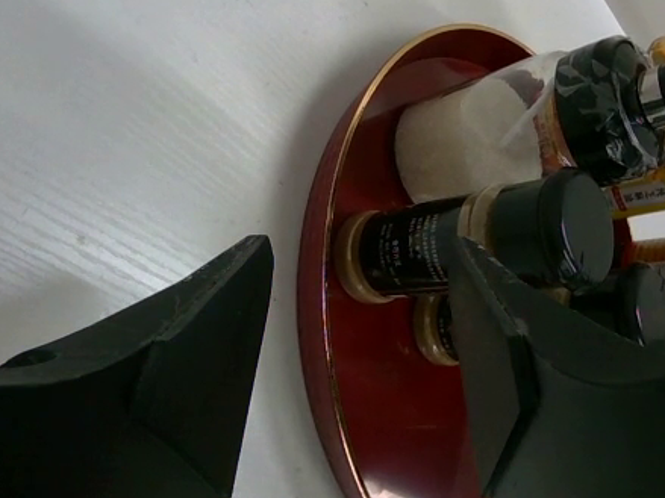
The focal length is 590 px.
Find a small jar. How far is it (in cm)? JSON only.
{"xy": [547, 227], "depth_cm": 17.8}
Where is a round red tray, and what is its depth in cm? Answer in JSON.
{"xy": [390, 409], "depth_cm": 25.5}
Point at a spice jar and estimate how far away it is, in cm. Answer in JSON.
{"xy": [591, 111], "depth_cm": 21.8}
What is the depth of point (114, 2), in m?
0.202
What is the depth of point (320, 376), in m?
0.215
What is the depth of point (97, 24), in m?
0.196
